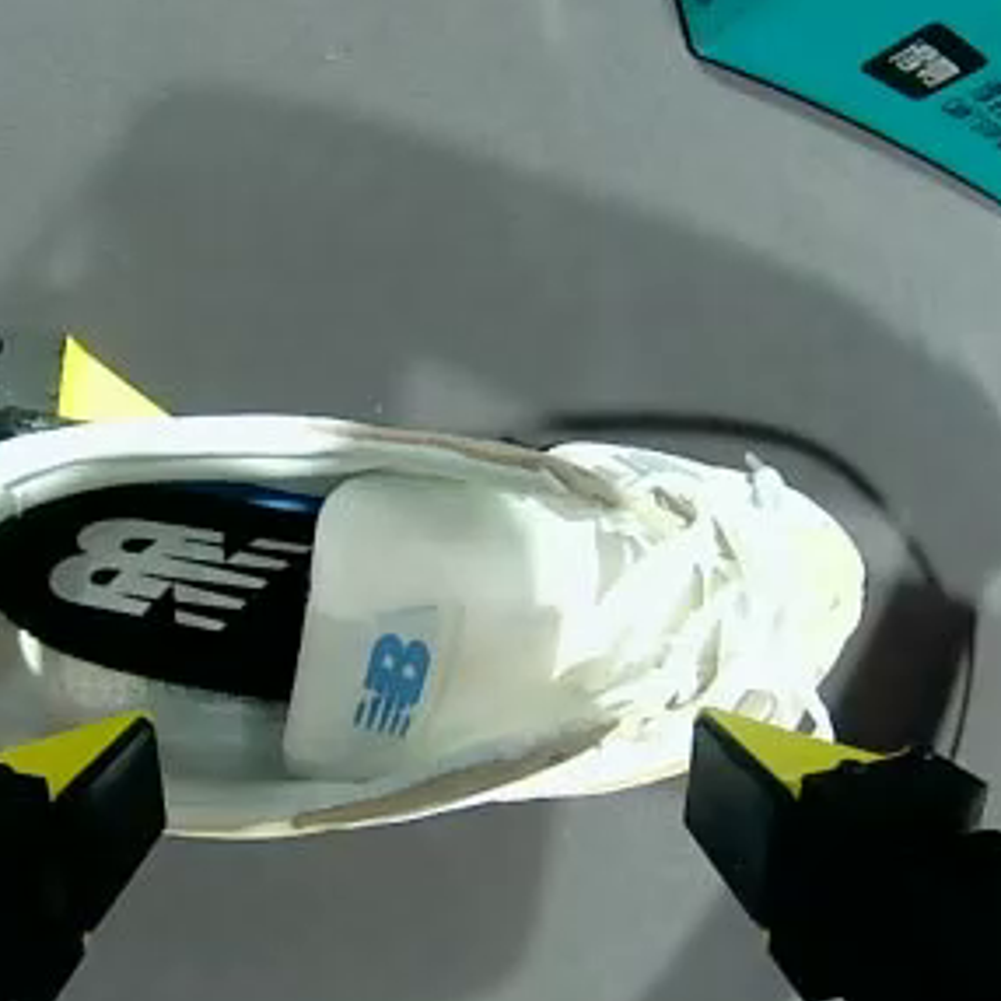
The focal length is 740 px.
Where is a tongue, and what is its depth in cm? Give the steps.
Position in the image: (453, 589)
Edge pixels: (435, 770), (469, 489)
Span in the image = sqrt((469 - 435)**2 + (770 - 489)**2) = 283 px
Physical span ~ 5.6 cm
Depth = focal length * physical span / span in the image = 740 * 5.6 / 283 = 14.6 cm
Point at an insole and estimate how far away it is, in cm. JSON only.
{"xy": [173, 582], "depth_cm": 16.8}
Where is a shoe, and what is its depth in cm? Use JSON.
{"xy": [365, 624], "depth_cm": 13.0}
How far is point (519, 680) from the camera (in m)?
0.143
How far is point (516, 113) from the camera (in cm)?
26.3
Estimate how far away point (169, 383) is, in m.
0.213
